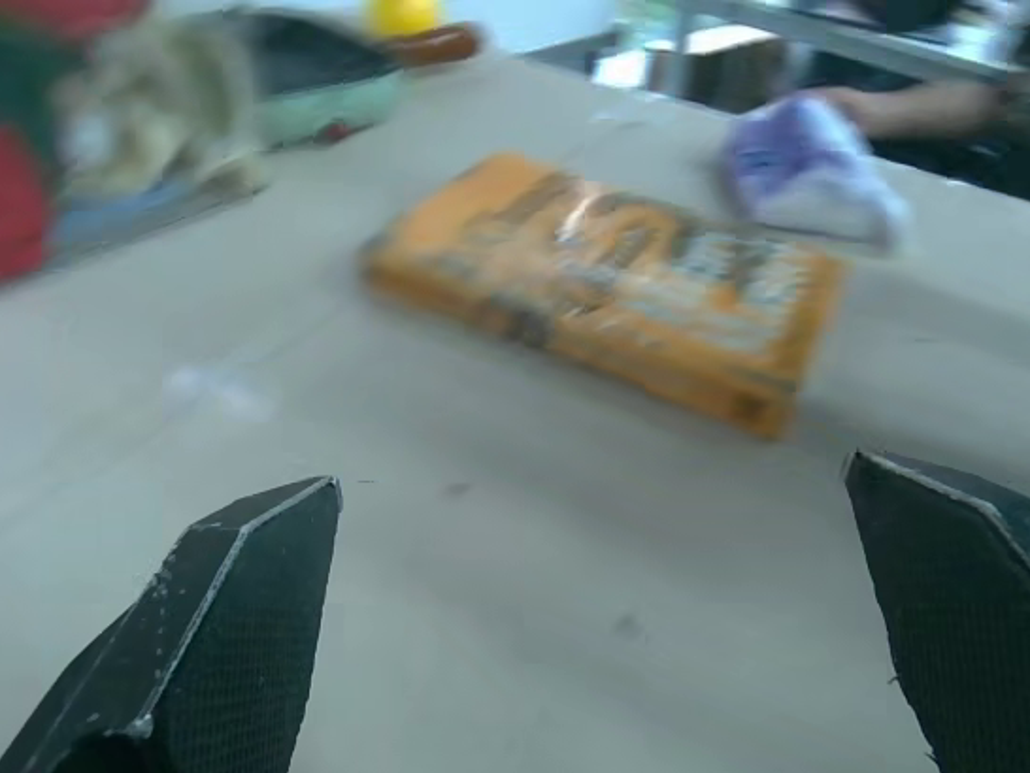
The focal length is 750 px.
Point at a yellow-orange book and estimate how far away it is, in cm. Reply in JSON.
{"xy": [706, 315], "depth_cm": 34.7}
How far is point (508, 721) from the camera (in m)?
0.204
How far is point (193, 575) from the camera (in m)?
0.067
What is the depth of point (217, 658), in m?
0.065
